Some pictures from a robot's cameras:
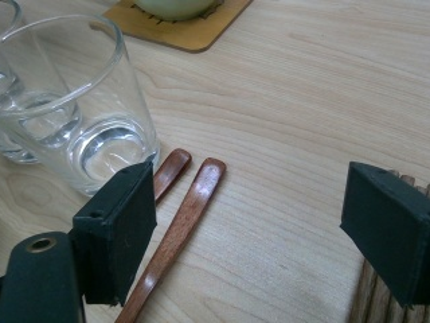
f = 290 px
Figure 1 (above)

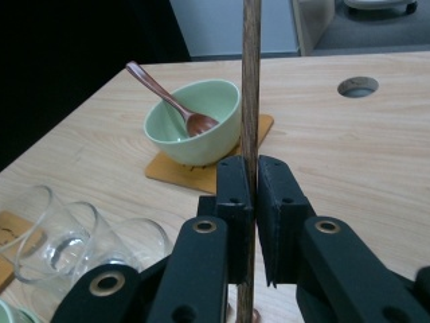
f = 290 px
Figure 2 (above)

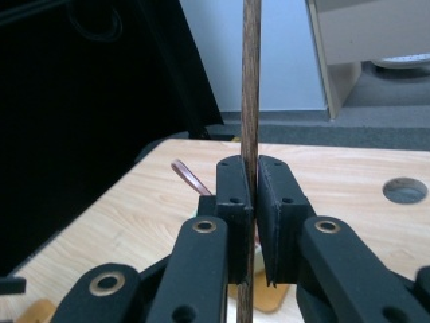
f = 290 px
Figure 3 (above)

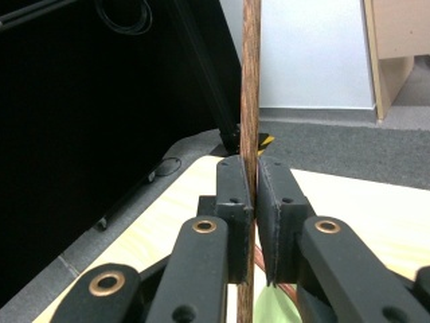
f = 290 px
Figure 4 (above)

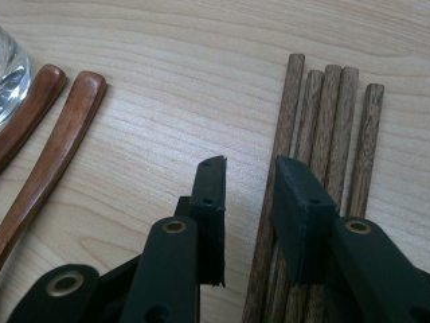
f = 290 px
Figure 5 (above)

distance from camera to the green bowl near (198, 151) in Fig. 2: 12.4 inches.
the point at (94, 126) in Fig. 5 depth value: 5.7 inches.
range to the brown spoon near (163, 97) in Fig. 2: 15.0 inches.
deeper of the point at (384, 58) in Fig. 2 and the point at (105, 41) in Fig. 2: The point at (105, 41) in Fig. 2.
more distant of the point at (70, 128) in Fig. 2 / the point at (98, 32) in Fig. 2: The point at (98, 32) in Fig. 2.
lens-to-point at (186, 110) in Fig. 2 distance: 14.5 inches.
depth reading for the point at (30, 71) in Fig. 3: 49.1 inches.
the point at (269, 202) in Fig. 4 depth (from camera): 3.2 inches.
